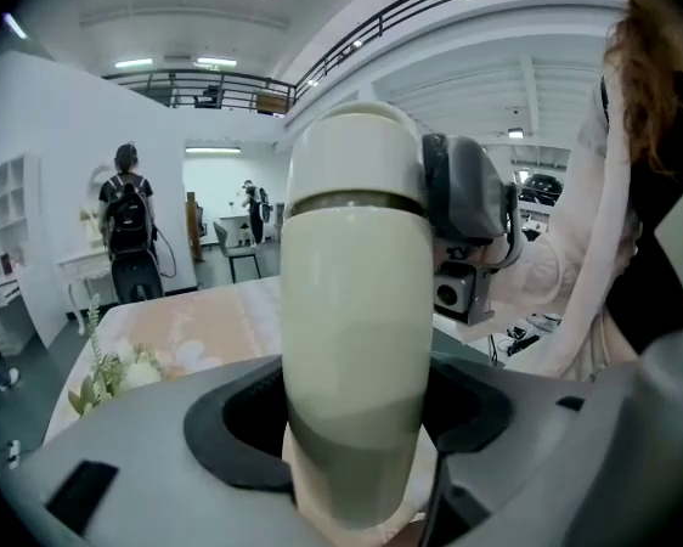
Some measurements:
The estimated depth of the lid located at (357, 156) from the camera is 10.7 cm.
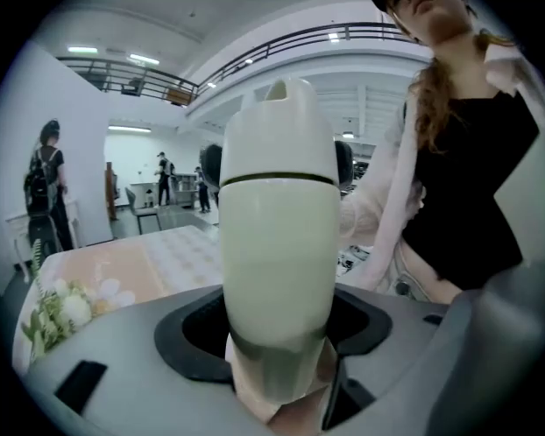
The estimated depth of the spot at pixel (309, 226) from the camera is 9.6 cm.
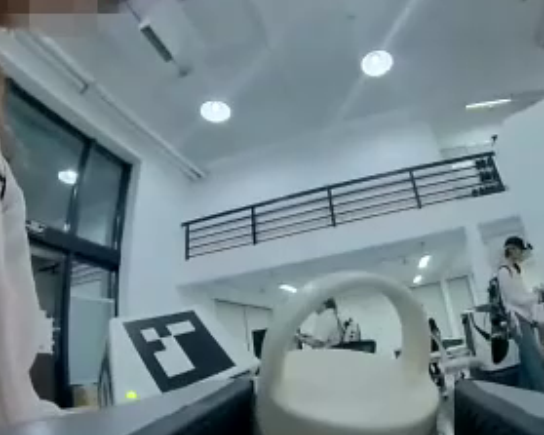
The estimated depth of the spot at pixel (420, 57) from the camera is 478.8 cm.
